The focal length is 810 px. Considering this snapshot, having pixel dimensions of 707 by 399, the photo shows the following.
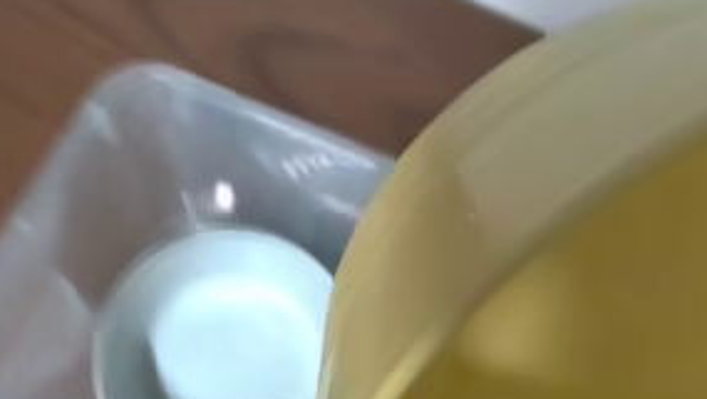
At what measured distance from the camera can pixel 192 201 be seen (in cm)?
42.7

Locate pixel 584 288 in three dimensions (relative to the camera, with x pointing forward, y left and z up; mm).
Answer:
(153, -43, -17)

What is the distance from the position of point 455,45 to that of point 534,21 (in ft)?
0.165

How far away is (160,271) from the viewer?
392 mm

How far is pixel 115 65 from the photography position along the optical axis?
47.6 cm

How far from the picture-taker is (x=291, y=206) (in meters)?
0.372

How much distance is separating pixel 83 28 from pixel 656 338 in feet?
1.370

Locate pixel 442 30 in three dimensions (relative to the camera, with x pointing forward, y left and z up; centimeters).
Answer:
(51.4, -5.6, 10.8)

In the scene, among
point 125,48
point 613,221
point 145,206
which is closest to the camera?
point 613,221

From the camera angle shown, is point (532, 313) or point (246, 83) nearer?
point (532, 313)

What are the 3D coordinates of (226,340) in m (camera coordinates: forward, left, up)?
(0.392, 0.062, -0.069)

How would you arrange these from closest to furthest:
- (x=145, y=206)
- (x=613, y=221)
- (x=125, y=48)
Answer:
(x=613, y=221) → (x=145, y=206) → (x=125, y=48)

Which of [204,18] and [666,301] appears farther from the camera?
[204,18]

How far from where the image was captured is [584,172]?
70mm

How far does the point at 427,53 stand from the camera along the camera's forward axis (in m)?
0.507

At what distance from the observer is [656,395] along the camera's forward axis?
0.512 feet

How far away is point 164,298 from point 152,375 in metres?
0.038

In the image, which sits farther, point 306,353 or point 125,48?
point 125,48

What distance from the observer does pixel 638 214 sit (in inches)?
5.86

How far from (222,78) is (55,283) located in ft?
0.645

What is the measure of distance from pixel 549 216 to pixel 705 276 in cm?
9.9

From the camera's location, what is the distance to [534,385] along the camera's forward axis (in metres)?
0.154

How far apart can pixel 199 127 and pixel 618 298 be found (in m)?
0.221
